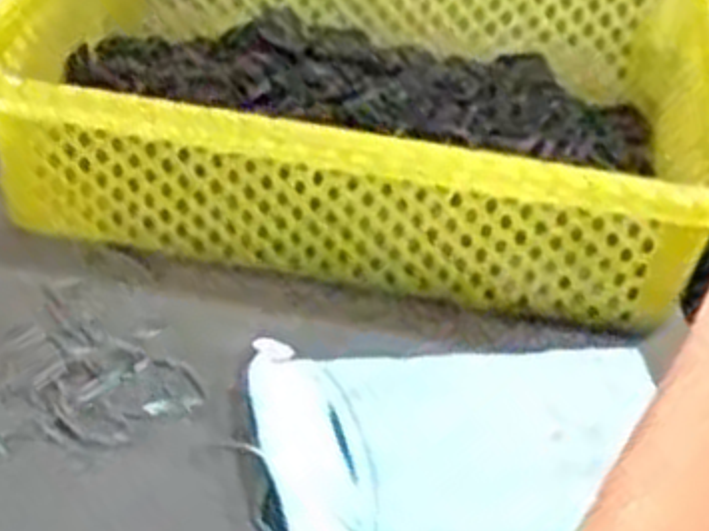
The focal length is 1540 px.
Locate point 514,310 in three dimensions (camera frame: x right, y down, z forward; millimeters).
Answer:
(70, 20, 698)

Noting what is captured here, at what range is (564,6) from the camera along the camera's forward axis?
862mm

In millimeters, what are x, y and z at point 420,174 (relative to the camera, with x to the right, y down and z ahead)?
(28, -38, 658)

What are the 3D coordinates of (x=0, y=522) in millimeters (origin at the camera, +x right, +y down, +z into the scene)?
(-129, 94, 559)

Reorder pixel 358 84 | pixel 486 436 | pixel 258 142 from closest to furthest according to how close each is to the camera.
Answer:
1. pixel 486 436
2. pixel 258 142
3. pixel 358 84

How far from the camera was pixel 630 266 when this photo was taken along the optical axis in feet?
2.218

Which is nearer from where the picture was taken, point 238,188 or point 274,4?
point 238,188

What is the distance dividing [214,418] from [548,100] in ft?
1.014

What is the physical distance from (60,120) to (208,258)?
0.311 ft

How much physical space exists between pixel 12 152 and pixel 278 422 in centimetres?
18.3

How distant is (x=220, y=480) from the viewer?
592 millimetres

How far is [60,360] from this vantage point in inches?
25.08

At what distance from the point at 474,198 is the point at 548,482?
13.8 cm

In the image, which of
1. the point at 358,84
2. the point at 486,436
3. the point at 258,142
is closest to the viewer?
the point at 486,436

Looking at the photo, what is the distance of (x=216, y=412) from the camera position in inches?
24.45

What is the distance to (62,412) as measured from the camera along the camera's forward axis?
61.5 centimetres

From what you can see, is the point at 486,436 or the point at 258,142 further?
the point at 258,142

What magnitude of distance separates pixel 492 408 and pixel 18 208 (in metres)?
0.243

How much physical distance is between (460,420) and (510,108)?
271 mm

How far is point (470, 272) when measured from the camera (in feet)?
2.254

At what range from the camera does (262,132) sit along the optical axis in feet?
2.130

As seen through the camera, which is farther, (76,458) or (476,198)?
(476,198)

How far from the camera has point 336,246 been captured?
691 mm
